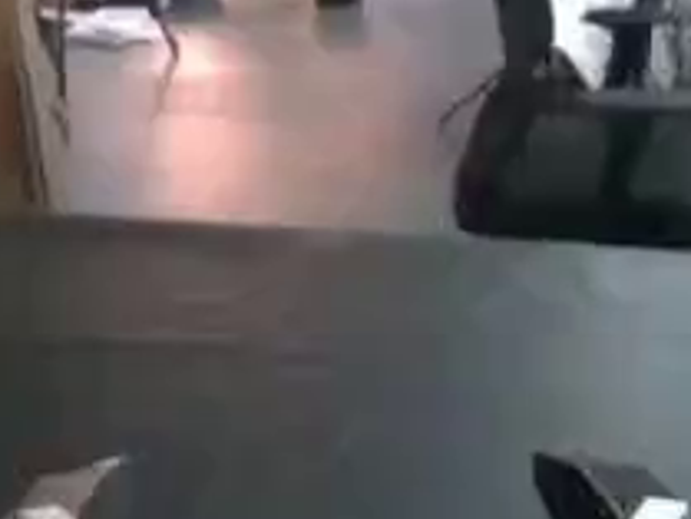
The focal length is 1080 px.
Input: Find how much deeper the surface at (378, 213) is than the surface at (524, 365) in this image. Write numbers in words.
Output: Two hundred thirty-five centimetres.
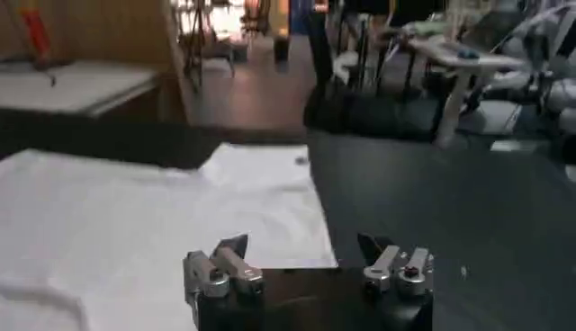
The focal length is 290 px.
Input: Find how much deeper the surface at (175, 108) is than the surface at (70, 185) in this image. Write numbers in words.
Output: Seventy-one centimetres.
